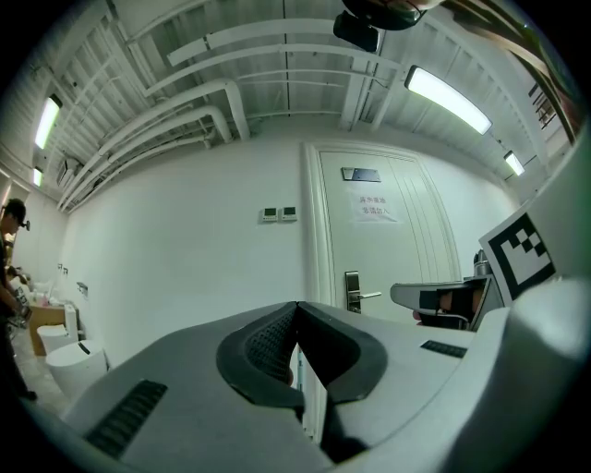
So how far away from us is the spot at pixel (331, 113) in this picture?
about 1028 millimetres
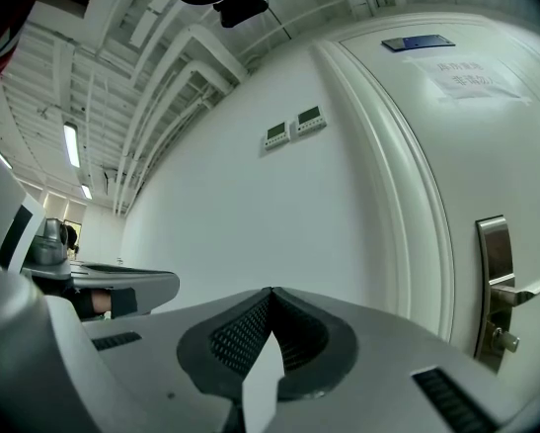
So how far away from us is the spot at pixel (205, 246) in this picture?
about 505 millimetres
